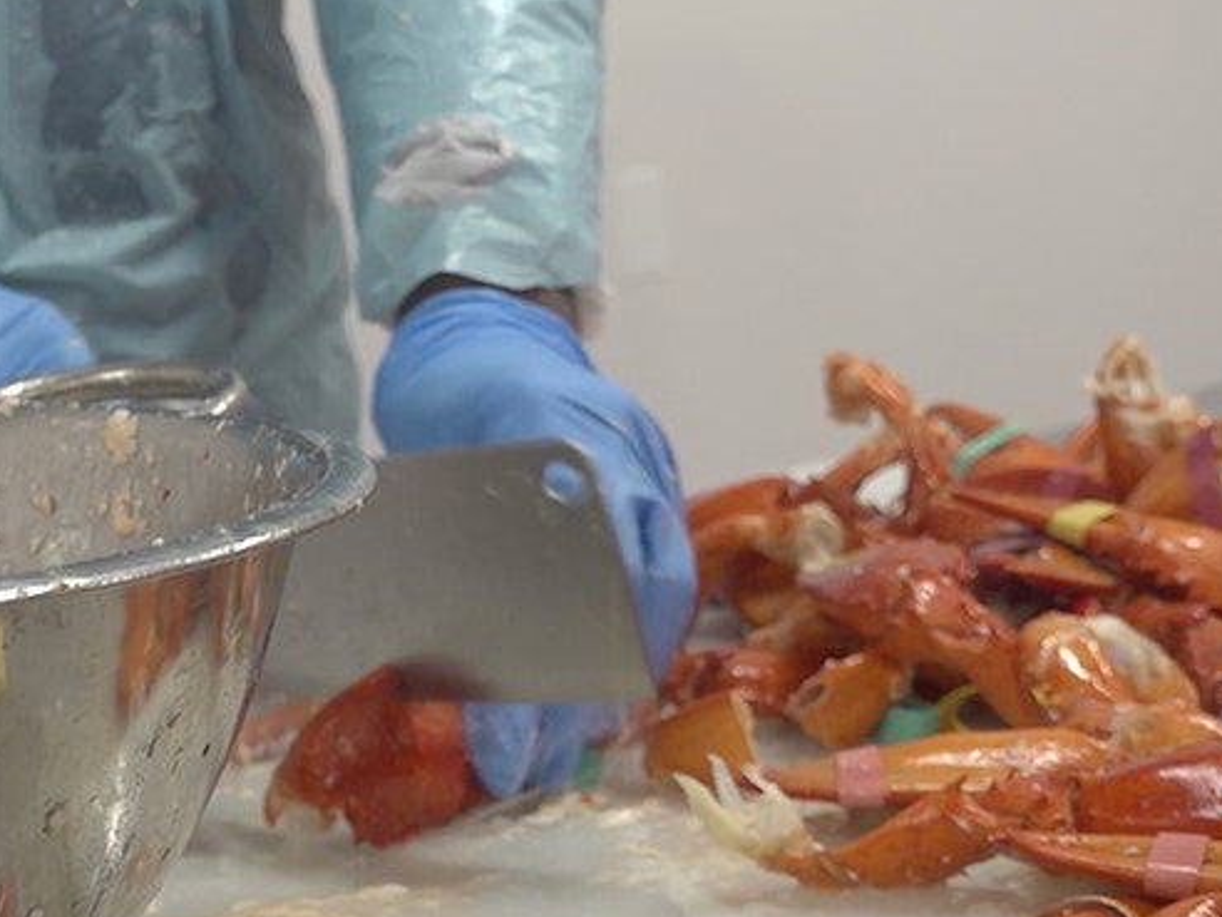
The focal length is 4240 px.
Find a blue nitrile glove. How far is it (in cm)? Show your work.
Location: (512, 401)
Endpoints: (488, 291), (607, 729)
Span in pixels = √((607 − 488)² + (729 − 291)²) = 454 px
Actual span ≈ 16.6 cm
Depth = focal length × actual span / span in pixels = 4240 × 16.6 / 454 = 155.0 cm
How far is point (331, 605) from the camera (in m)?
1.47
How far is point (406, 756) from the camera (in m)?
1.44
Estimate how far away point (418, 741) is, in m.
1.45
